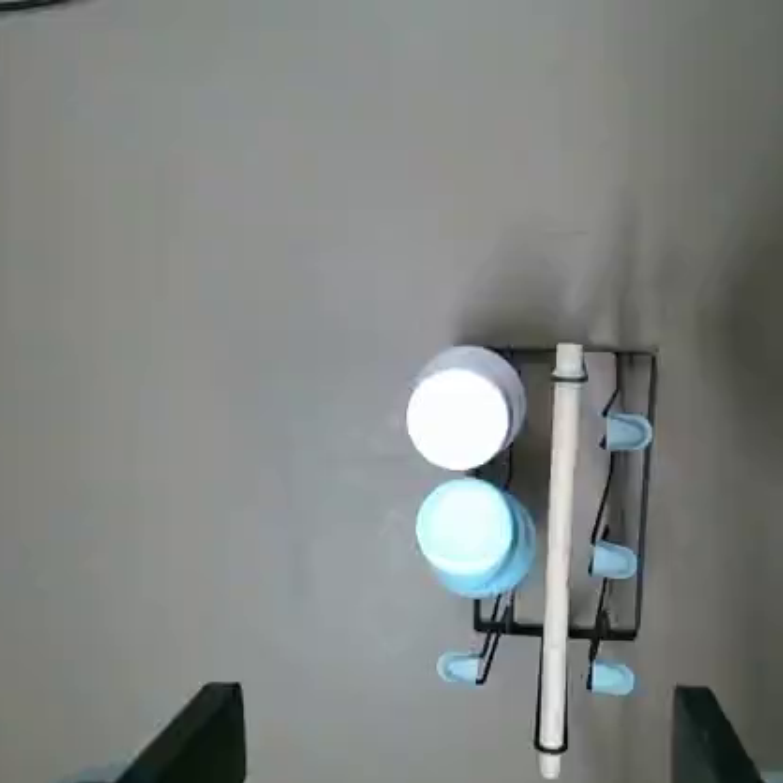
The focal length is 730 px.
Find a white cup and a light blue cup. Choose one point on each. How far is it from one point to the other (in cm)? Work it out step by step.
White cup: at (467, 411), depth ≈ 40.3 cm
Light blue cup: at (474, 532), depth ≈ 42.0 cm
Difference across the image ≈ 6.9 cm
Depth difference = 42.0 − 40.3 = 1.7 cm
Distance = √(difference across the image² + depth difference²) = √(6.9² + 1.7²) = 7.1 cm
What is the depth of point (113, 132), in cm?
54.7
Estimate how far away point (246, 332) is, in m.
0.57
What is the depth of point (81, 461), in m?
0.60
